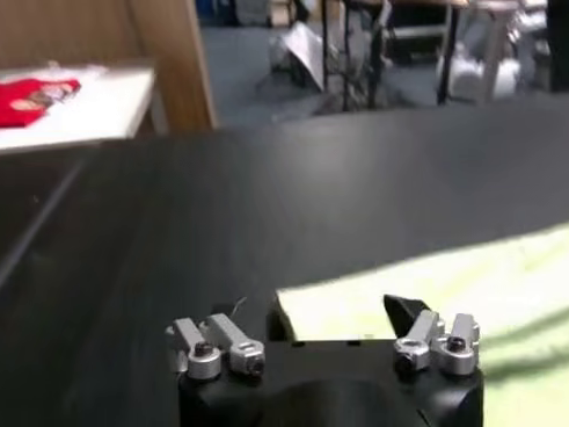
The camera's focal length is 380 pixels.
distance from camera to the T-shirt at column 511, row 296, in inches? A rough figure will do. The range from the camera to the T-shirt at column 511, row 296 is 11in.
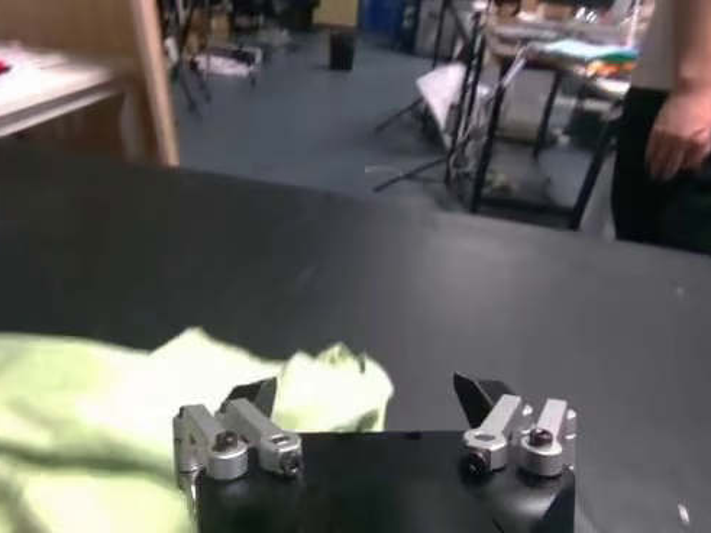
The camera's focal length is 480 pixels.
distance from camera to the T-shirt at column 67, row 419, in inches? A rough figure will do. The range from the camera to the T-shirt at column 67, row 419 is 11in.
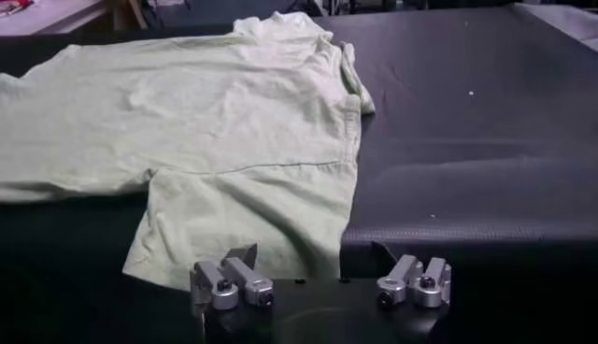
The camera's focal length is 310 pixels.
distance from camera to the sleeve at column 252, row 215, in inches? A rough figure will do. The range from the camera to the sleeve at column 252, row 215 is 11in.
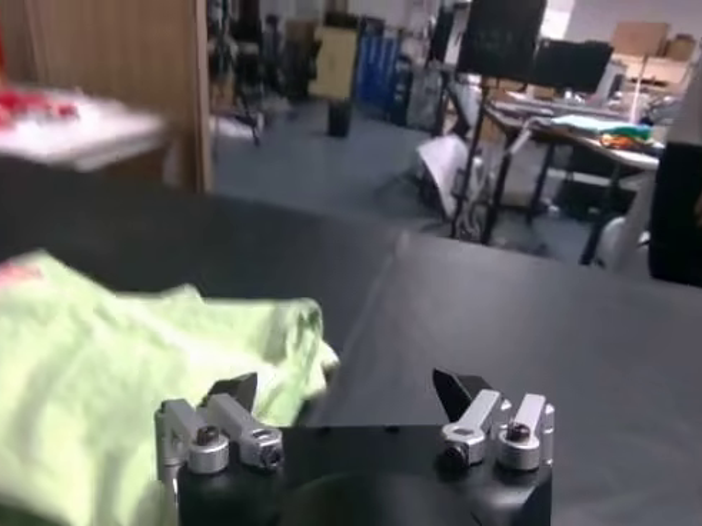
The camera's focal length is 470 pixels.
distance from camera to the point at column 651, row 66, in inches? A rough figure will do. The range from the camera to the point at column 651, row 66 is 227in.
